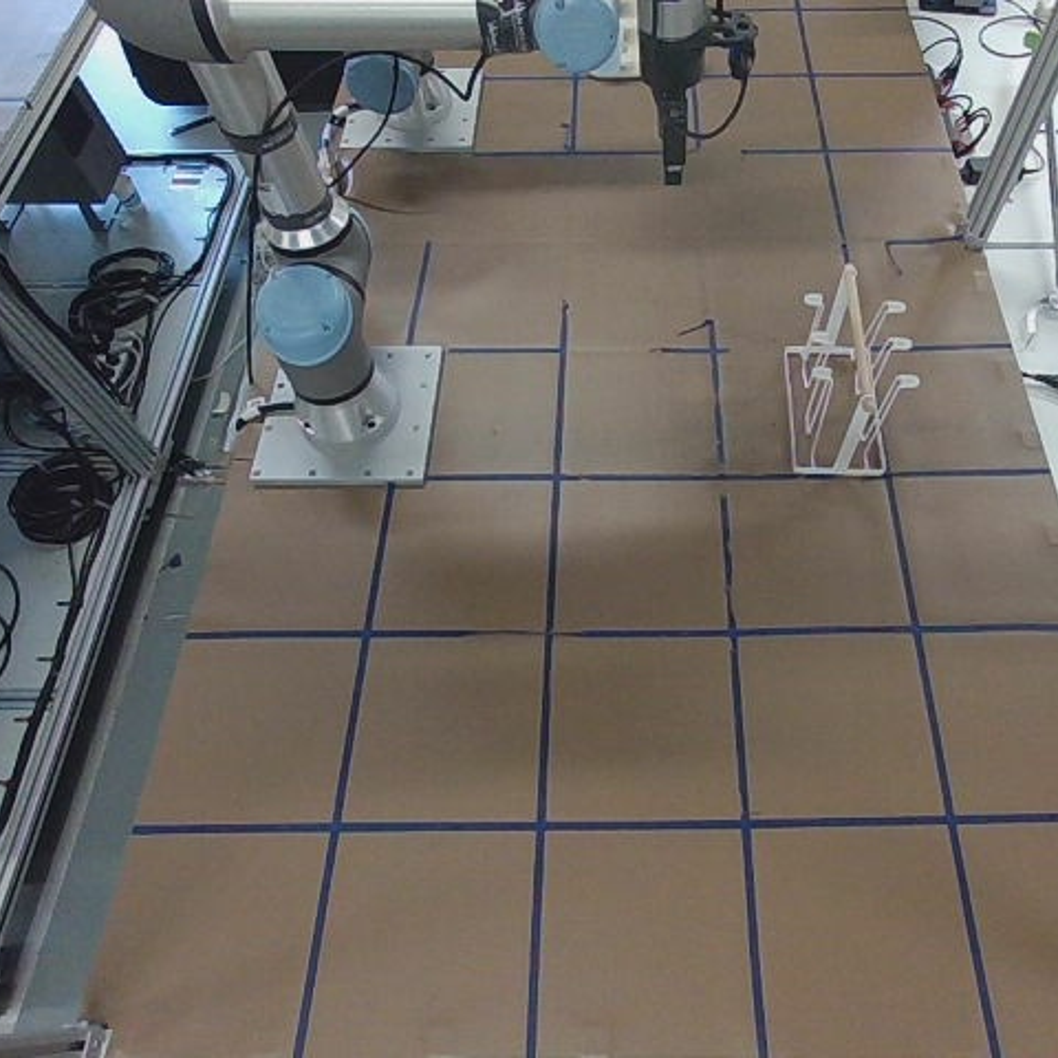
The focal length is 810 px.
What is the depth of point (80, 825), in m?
1.710
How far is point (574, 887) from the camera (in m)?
0.913
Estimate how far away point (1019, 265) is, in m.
1.496
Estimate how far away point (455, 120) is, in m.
1.566
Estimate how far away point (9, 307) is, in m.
1.533
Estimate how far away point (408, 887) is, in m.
0.916
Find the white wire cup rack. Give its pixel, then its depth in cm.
(843, 391), 123.4 cm
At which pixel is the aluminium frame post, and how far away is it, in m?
(1056, 47), 1.105 m
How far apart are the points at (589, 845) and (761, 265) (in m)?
0.966
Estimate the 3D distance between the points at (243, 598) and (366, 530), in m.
0.181
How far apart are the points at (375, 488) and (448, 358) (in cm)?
25.1
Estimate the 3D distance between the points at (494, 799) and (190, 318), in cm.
186.4
